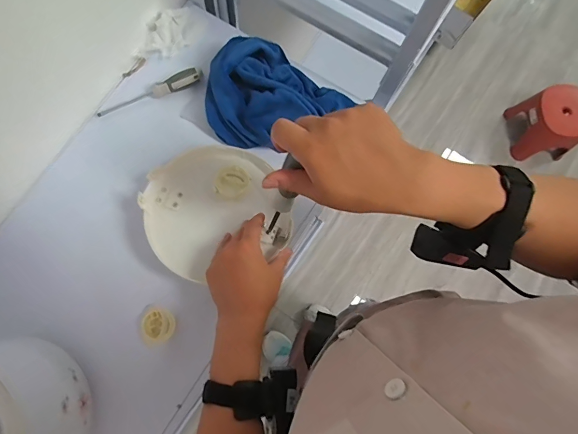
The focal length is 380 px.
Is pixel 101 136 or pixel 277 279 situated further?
pixel 101 136

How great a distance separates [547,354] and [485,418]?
0.178 ft

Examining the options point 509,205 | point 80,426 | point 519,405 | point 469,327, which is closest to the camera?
point 519,405

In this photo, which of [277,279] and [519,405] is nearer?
[519,405]

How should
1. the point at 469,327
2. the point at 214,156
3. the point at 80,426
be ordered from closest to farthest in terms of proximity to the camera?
the point at 469,327
the point at 80,426
the point at 214,156

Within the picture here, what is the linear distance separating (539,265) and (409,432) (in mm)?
242

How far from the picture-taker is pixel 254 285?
44.1 cm

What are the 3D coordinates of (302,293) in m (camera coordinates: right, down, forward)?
(0.049, 0.305, 1.523)

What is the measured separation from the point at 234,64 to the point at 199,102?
0.305ft

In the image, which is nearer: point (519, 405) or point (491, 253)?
point (519, 405)

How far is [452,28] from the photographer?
160.2 cm

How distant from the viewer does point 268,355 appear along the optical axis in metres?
1.455

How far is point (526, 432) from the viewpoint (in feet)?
0.664

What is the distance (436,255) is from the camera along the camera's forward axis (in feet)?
1.271

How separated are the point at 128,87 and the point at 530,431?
662mm

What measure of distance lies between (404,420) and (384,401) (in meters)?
0.027

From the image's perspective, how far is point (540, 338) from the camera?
25.2cm

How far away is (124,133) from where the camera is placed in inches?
23.71

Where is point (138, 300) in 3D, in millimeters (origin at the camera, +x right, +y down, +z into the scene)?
(-268, 149, 647)

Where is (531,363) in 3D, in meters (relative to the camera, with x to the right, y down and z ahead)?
(0.141, 0.086, 0.234)

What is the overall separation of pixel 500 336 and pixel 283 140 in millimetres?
220

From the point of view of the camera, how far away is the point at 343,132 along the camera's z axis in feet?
1.069

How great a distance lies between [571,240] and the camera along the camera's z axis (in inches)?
14.39
